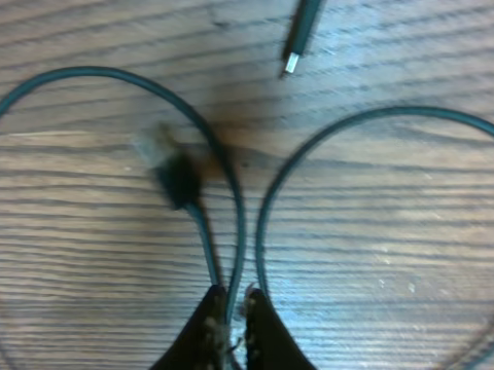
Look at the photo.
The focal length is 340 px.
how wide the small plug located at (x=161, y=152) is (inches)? 0.6 in
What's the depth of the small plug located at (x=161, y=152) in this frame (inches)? 5.1 in
